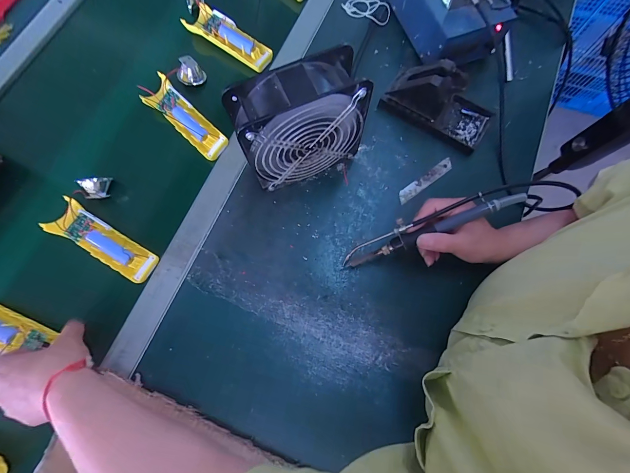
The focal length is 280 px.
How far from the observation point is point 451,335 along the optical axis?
12.24 inches

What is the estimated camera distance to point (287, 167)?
1.165 feet

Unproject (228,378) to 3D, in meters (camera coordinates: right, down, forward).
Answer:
(-0.105, 0.171, 0.337)

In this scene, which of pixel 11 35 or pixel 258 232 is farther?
pixel 11 35

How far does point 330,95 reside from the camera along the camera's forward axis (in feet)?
0.890

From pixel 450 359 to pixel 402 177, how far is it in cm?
24.6

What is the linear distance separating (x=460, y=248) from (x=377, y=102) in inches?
10.25

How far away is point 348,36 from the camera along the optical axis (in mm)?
479

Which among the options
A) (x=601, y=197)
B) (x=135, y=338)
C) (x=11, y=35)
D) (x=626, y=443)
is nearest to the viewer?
(x=626, y=443)

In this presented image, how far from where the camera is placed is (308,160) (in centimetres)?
35.9

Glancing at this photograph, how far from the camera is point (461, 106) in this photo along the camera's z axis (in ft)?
1.421

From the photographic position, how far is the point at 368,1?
1.590 ft

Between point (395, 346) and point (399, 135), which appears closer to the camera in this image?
point (395, 346)

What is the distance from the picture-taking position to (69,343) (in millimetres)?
297

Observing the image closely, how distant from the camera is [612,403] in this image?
0.530 feet

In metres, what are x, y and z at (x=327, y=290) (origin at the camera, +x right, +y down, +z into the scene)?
(0.016, 0.071, 0.369)

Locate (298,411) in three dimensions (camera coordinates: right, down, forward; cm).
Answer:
(-2.0, 20.8, 33.1)

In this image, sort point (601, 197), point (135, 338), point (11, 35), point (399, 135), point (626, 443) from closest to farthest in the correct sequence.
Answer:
point (626, 443) → point (601, 197) → point (135, 338) → point (399, 135) → point (11, 35)

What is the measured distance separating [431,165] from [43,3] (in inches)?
29.39

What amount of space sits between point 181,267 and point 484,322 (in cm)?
36.3

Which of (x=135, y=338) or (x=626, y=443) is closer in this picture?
(x=626, y=443)

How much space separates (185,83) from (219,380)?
447 millimetres

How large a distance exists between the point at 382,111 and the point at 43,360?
51.8cm
